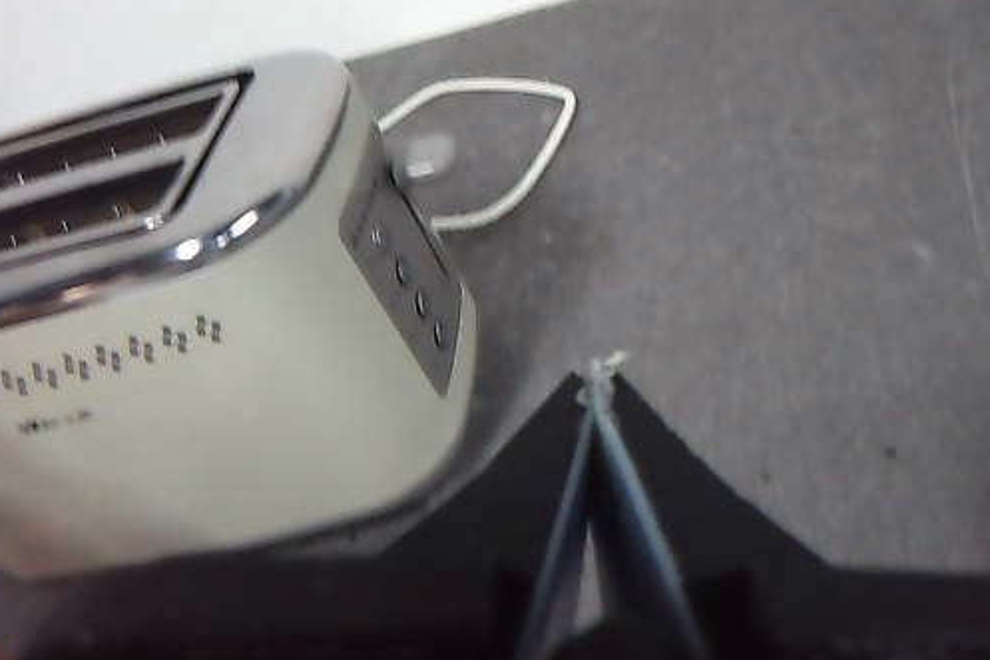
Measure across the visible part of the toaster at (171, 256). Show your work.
Real span ~ 20.8 cm
Edge pixels: (126, 102), (254, 542)
Span in pixels = sqrt((254 - 126)**2 + (542 - 102)**2) = 458 px
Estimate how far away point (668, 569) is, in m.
0.08
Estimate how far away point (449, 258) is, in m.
0.46
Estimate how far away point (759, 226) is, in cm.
50.6
